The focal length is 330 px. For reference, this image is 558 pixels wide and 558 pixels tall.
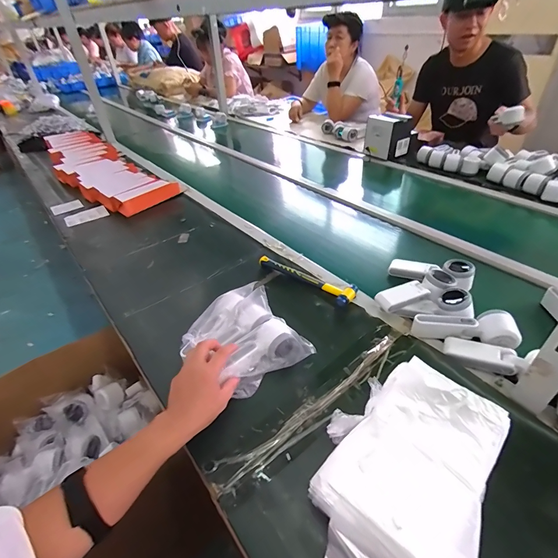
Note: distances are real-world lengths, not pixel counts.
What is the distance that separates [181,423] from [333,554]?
9.28 inches

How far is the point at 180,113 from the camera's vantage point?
2.083 metres

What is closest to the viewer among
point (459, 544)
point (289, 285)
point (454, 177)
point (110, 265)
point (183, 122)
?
point (459, 544)

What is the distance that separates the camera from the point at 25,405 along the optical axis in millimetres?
795

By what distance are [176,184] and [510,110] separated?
114.0cm

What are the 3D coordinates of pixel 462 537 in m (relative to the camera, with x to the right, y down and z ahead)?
(0.188, 0.266, 0.334)

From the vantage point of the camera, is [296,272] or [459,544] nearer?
[459,544]

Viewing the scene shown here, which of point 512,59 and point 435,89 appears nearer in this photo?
point 512,59

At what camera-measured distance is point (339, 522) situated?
0.362 metres

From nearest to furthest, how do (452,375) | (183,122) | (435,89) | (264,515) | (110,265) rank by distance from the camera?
(264,515) < (452,375) < (110,265) < (435,89) < (183,122)

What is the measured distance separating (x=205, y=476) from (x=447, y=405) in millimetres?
339

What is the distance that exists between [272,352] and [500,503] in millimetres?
357

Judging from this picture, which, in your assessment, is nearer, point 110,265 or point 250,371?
point 250,371

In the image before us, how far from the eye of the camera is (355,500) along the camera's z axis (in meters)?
0.366

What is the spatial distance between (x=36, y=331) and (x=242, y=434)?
5.589ft

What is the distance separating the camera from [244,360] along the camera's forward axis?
0.534 m

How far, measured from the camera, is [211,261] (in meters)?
0.851

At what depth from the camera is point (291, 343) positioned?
0.558 m

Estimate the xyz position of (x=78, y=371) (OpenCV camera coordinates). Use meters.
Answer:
(-0.519, 0.241, 0.844)

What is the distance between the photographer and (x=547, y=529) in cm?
37.7

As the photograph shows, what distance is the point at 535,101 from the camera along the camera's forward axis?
78.87 inches

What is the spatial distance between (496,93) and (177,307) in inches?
60.94

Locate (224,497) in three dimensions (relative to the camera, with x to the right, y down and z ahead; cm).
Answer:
(-7.0, 27.9, 41.6)
